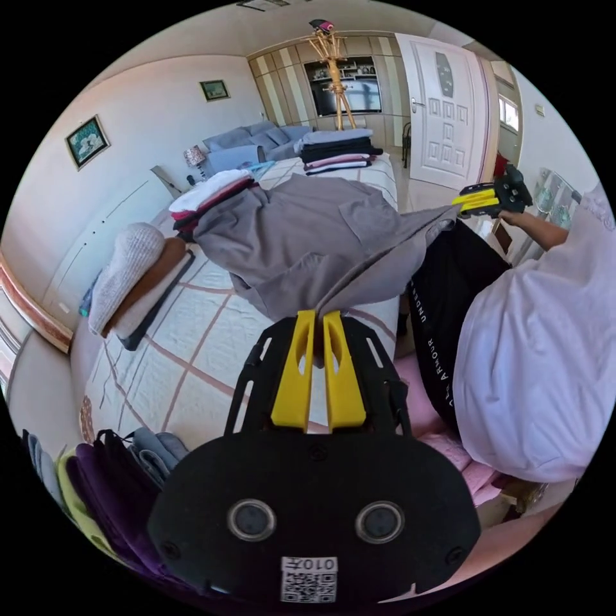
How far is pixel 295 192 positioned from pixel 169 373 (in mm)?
724

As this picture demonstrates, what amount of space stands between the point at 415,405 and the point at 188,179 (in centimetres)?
323.2

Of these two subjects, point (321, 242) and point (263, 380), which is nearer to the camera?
point (263, 380)

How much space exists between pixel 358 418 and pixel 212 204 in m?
0.74

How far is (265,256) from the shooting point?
41.6cm

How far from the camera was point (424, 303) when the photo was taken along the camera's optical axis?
0.35m

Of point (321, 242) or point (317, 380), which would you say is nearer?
point (317, 380)

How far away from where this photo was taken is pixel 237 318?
35.2 cm

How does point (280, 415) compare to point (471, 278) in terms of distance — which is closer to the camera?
point (280, 415)

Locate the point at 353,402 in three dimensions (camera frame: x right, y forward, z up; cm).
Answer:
(1.7, 6.7, -3.6)

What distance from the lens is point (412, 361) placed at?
0.43 meters

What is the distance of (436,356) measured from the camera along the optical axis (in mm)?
299

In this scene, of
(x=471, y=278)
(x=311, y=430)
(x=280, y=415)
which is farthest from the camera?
(x=471, y=278)

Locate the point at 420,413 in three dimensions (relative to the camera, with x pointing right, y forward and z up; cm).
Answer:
(27.9, 36.6, -25.2)

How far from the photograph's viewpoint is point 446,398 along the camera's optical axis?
0.25m

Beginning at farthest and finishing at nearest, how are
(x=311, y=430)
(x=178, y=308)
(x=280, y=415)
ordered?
(x=178, y=308) → (x=311, y=430) → (x=280, y=415)

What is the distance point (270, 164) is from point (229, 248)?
107.1 cm

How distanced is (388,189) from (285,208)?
0.42 metres

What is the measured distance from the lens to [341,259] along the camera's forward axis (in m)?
0.35

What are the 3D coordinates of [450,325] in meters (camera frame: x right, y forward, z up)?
(0.271, 0.287, -0.022)

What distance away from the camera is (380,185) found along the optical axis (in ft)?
1.85

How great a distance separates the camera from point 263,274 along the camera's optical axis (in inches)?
14.90

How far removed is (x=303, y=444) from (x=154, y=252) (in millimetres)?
603
